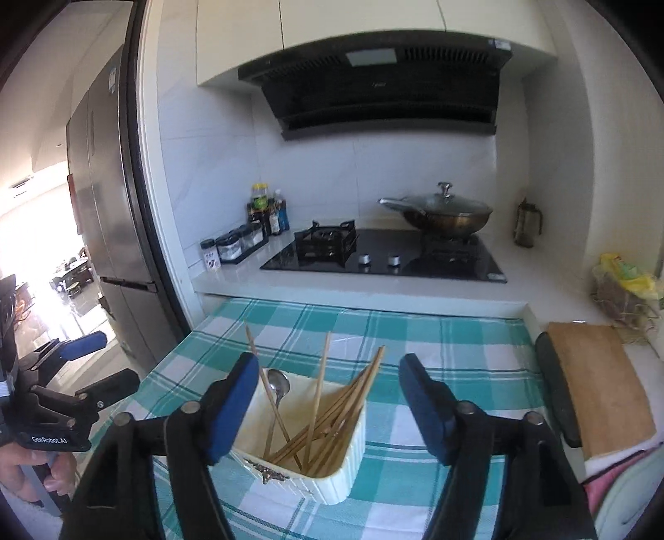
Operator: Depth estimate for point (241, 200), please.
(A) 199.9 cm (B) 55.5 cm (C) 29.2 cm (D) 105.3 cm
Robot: (D) 105.3 cm
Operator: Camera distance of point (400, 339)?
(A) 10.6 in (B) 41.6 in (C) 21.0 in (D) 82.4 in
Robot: (C) 21.0 in
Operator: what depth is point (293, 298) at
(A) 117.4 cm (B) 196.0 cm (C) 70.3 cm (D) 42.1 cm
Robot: (C) 70.3 cm
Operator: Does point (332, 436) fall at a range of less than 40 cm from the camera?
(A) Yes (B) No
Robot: (A) Yes
